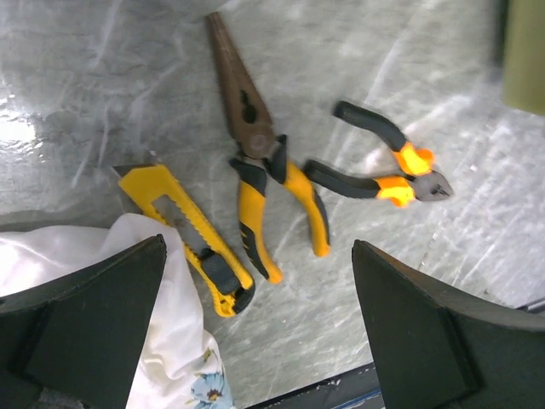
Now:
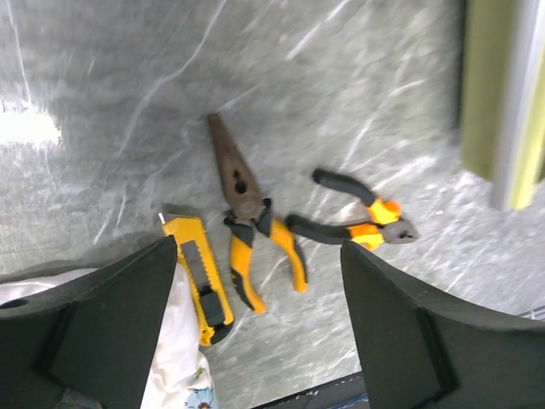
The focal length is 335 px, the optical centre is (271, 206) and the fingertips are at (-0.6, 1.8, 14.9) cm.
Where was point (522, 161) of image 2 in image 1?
out of view
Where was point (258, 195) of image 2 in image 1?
[271, 128]
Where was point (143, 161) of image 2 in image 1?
[127, 76]
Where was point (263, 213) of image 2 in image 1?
[277, 151]
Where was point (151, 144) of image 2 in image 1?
[136, 52]
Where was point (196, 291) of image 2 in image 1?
[193, 256]
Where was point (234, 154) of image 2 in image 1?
[241, 69]
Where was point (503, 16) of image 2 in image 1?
out of view
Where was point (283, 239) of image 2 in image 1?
[301, 190]
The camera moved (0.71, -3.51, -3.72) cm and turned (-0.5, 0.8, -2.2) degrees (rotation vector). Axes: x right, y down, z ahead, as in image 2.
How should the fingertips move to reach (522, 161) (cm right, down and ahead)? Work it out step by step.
In image 1: out of view, so can't triangulate
Depth ≈ 20.0 cm
Right of the camera ≈ 15.2 cm
Down from the camera ≈ -2.7 cm
Offset = (right, down, depth) - fingertips = (15.2, -2.7, 20.0) - (-0.6, 1.8, 14.9) = (15.8, -4.5, 5.1) cm
Would the fingertips close on that exact spot? no
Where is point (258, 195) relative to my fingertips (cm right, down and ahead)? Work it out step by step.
In image 1: (271, 128)
Lens distortion: small
Without the rotation = (271, 128) rotated by (0.5, -0.8, 2.2) degrees = (269, 125)
Parallax in y = 125 - 195 = -70 px
Pixels from centre = 125 - 206 = -81 px
Depth = (focal length · move down - pixels from centre · move ahead) / parallax = (335 · (-3.51) - (-81) · (-3.72)) / (-70) = (-1175.85 - 301.32) / (-70) = -1477.17 / (-70) = 21.1 cm
Right of the camera = (x - centre x) · depth / focal length = (258 - 271) · 21.1 / 335 = -0.8 cm
Down from the camera = (y - centre y) · depth / focal length = (195 - 206) · 21.1 / 335 = -0.7 cm
Offset = (right, down, depth) - fingertips = (-0.8, -0.7, 21.1) - (-0.6, 1.8, 14.9) = (-0.2, -2.5, 6.2) cm
Would the fingertips close on that exact spot? no
